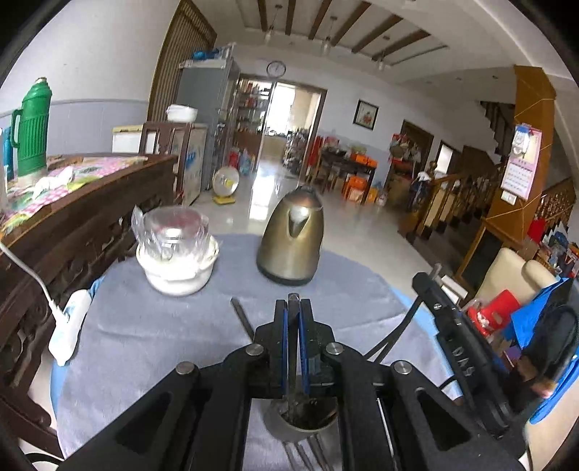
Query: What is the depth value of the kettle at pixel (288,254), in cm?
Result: Roughly 50.9cm.
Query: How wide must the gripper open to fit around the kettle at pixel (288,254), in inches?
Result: Roughly 5.4in.
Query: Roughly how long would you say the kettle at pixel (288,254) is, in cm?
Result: Roughly 23.8cm.
